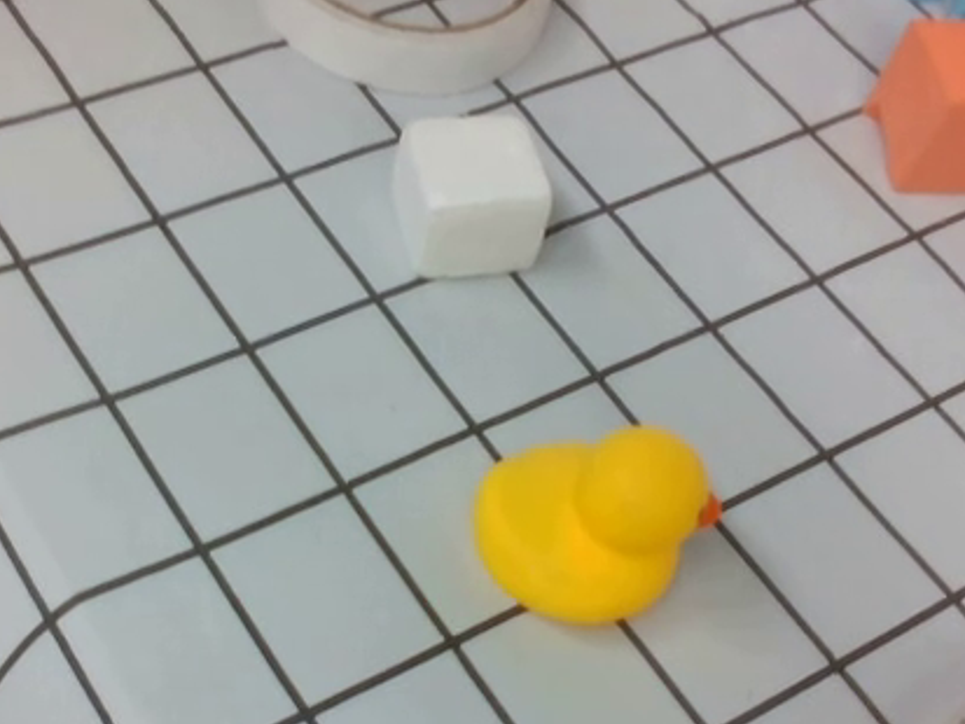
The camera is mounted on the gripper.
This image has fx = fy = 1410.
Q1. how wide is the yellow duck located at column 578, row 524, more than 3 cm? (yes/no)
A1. yes

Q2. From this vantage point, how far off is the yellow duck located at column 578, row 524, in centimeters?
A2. That's 32.8 cm.

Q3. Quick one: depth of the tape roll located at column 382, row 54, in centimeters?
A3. Approximately 42.5 cm.

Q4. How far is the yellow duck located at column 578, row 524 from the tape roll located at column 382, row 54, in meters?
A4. The distance is about 0.177 m.

